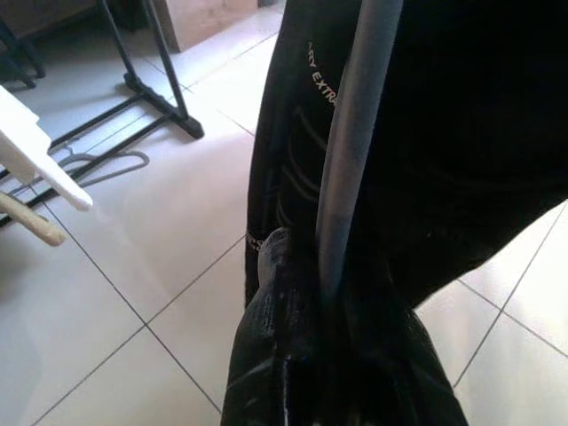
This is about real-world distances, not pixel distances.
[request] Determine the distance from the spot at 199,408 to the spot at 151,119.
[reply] Straight-line distance, the spot at 199,408 to the spot at 151,119: 83.0 cm.
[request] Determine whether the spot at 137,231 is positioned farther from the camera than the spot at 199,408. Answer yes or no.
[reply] yes
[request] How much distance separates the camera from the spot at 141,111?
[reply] Relative to the camera, the spot at 141,111 sits at a depth of 114.5 cm.
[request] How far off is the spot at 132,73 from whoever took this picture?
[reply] The camera is separated from the spot at 132,73 by 113.2 cm.
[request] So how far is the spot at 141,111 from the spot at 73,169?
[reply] Taking depth into account, the spot at 141,111 and the spot at 73,169 are 27.7 cm apart.
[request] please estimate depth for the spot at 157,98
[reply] The spot at 157,98 appears at a camera distance of 111.5 cm.
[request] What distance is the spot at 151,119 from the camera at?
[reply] The spot at 151,119 appears at a camera distance of 112.6 cm.
